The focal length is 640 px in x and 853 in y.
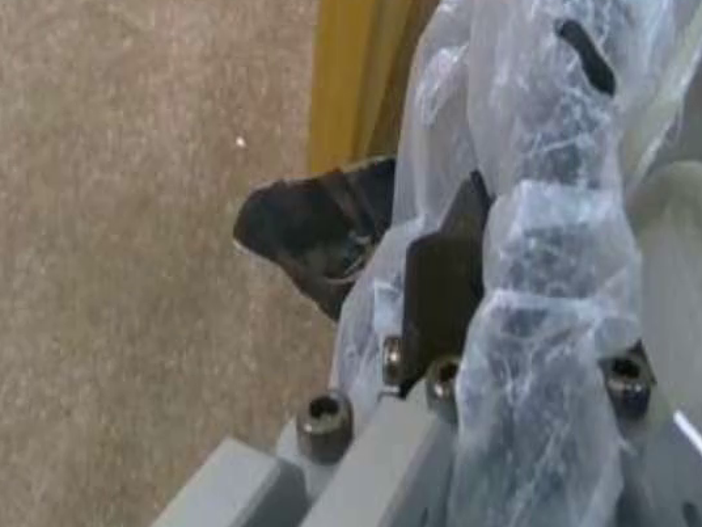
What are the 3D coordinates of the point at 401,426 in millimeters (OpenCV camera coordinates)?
(7, 16, 87)

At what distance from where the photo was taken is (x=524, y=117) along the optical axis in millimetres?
102

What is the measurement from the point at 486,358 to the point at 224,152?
0.381 metres

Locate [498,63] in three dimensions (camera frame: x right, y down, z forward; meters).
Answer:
(0.027, -0.028, 0.115)

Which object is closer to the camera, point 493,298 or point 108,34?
point 493,298

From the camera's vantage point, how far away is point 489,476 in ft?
0.297

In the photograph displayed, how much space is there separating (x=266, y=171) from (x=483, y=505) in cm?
37.6

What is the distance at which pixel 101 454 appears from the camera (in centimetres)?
37.1

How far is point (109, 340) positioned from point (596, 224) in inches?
13.83

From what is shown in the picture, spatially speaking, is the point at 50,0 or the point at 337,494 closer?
the point at 337,494

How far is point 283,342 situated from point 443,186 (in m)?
0.282

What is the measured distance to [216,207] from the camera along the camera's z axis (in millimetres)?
437

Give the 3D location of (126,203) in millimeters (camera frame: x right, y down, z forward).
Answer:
(-142, -30, 430)

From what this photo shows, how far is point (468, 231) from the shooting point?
0.121 metres

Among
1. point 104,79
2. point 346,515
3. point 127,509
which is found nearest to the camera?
point 346,515

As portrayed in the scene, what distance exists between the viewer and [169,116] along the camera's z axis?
1.508ft

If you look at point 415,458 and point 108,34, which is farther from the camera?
point 108,34

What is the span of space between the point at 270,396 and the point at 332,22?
0.181 meters

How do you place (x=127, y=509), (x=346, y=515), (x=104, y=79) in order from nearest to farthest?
1. (x=346, y=515)
2. (x=127, y=509)
3. (x=104, y=79)

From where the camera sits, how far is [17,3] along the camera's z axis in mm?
482

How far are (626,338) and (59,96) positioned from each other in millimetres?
442

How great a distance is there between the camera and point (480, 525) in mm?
90

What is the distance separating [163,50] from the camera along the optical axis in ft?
1.577
